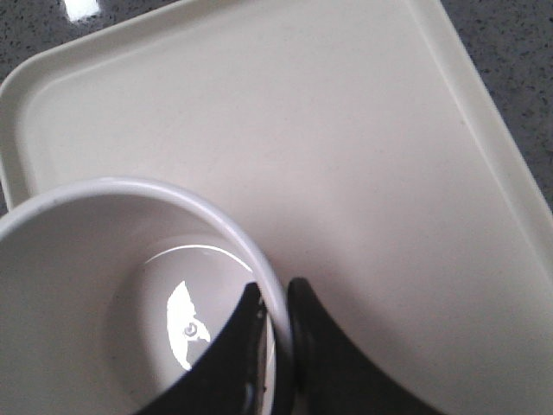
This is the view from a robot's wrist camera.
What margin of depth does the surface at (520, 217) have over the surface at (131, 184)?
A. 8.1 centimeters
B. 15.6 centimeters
A.
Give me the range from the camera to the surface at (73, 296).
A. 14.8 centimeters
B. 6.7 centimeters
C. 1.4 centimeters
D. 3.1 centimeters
A.
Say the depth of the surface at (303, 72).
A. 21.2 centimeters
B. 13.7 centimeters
A.
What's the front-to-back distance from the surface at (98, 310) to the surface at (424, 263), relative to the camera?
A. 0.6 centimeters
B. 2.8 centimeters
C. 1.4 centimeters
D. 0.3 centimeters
B.
